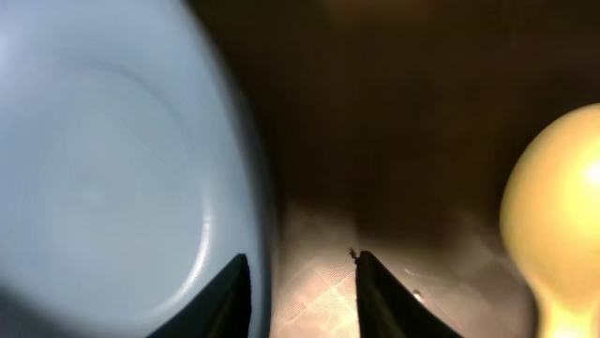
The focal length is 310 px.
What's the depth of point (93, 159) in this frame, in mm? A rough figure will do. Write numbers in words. One hundred twenty-eight millimetres
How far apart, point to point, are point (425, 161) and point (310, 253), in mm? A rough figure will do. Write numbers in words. Fifty-one millimetres
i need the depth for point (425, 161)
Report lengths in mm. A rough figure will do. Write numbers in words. Ninety-seven millimetres
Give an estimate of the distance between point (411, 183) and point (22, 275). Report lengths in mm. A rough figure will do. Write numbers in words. One hundred eighty-six millimetres
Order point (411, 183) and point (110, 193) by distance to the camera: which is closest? Point (411, 183)
